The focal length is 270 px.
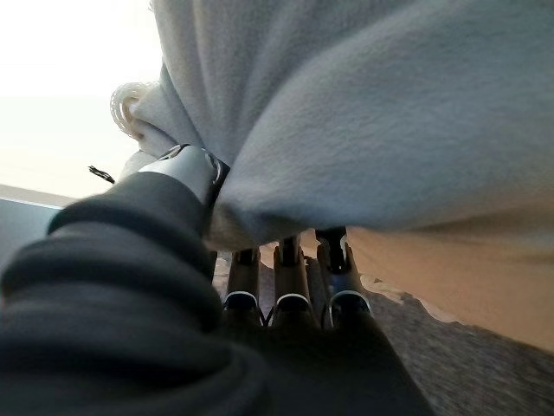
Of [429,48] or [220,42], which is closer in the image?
[429,48]

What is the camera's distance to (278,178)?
0.261 feet

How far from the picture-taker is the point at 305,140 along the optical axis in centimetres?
7.6

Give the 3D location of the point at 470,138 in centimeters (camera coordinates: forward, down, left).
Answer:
(6.3, -1.3, -4.9)

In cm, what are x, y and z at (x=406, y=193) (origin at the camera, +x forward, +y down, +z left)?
(6.8, 0.0, -3.7)

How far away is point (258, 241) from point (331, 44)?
0.063 m

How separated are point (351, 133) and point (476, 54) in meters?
0.030

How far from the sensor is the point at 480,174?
6.4 centimetres

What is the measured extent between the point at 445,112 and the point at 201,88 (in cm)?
7.7

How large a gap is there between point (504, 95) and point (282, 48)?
5.5 centimetres

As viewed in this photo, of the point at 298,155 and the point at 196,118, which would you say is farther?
the point at 196,118

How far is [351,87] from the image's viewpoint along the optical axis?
7.1cm

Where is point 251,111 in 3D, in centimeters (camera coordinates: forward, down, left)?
(9.4, -2.9, 0.2)

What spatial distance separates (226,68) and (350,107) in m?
0.045

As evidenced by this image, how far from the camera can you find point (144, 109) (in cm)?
11.3

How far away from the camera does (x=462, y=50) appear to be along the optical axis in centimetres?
6.1

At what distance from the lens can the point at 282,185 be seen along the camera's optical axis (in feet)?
0.256

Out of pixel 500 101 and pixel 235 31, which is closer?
pixel 500 101

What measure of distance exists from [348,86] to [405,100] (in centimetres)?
1.4

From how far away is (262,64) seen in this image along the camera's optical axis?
86 mm

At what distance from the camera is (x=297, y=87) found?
0.262 ft
